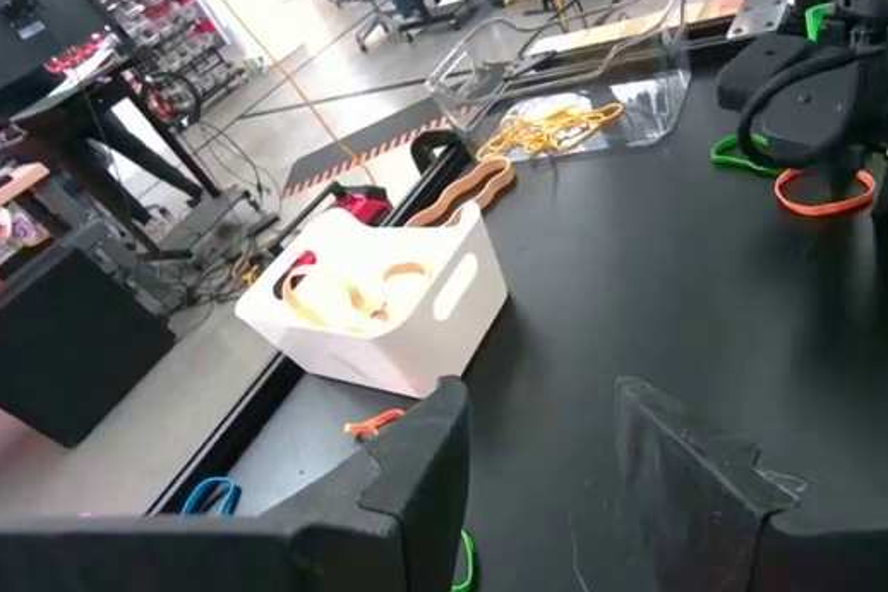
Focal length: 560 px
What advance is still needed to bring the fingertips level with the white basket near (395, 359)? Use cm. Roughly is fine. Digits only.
24

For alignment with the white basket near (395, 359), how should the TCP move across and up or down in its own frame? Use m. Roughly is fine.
left: 0.08 and down: 0.11

